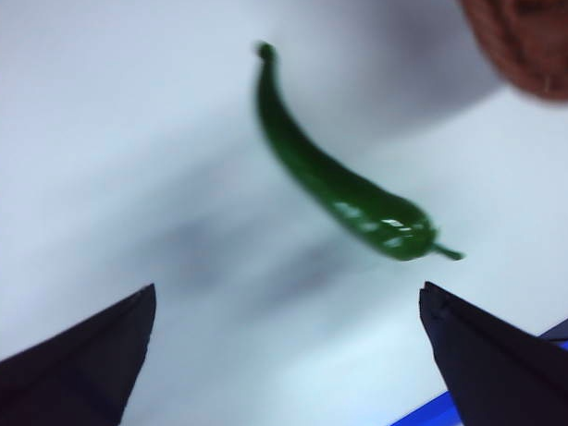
> Distance, the spot at (x=563, y=362) to the green chili pepper at (x=339, y=180)?
A. 0.071 meters B. 0.034 meters C. 0.150 meters D. 0.317 meters
C
> How much distance separates the camera from the green chili pepper at (x=339, y=180)?
A. 0.051 meters B. 0.223 meters C. 0.107 meters D. 0.025 meters
B
> Depth estimate for the spot at (x=500, y=271), please.
A. 0.255 meters B. 0.154 meters C. 0.421 meters
A
> Work out which of the spot at (x=376, y=193) and the spot at (x=18, y=42) is closer to the camera.
A. the spot at (x=18, y=42) B. the spot at (x=376, y=193)
B
> Between the spot at (x=237, y=141) and the spot at (x=563, y=362), which is at greater depth?
A. the spot at (x=237, y=141) B. the spot at (x=563, y=362)
A
> Give me the direct distance from the spot at (x=237, y=141) to the spot at (x=492, y=121).
A. 0.161 meters B. 0.103 meters
A
